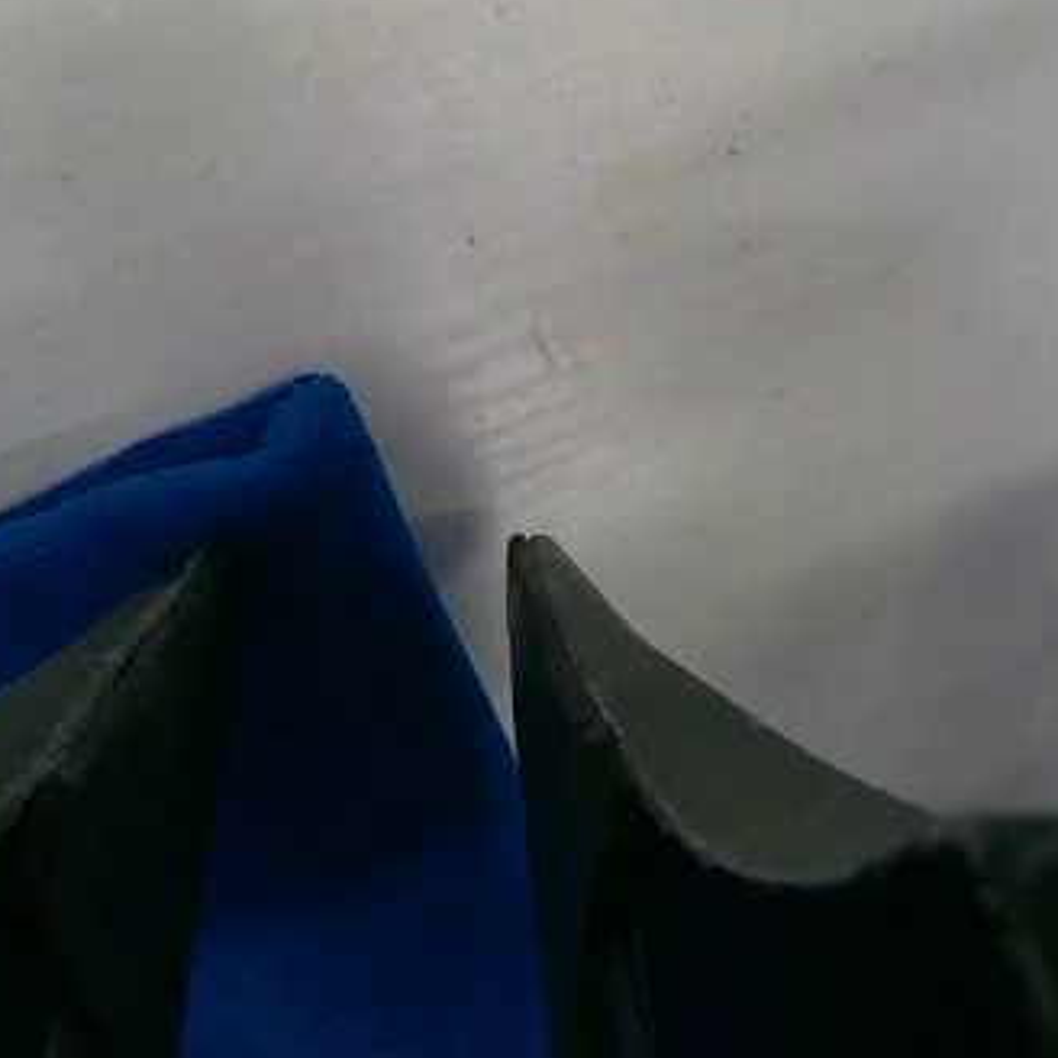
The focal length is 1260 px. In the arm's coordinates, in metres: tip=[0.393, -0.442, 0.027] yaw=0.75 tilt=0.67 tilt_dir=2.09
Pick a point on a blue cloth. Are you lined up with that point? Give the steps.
Blue cloth: pixel (369, 940)
Spot straight below the gripper: (373, 552)
Offset right in the picture ≈ 0.000 m
Offset up in the picture ≈ -0.054 m
Picture right, in the arm's axes = (cos(yaw), sin(yaw)) = (cos(0.75), sin(0.75)) = (0.732, 0.682)
Picture up, in the arm's axes = (-sin(yaw), cos(yaw)) = (-0.682, 0.732)
Move = offset right × picture right + offset up × picture up = 0.000 × (0.732, 0.682) + (-0.054) × (-0.682, 0.732) = (0.037, -0.040) m
Target = tip + move = (0.393, -0.442) + (0.037, -0.040) = (0.430, -0.482) m
Length of the move = √(0.037² + (-0.040)²) = 0.054 m
Lined up (within 0.02 m)? 0.054 ≥ 0.02, so no
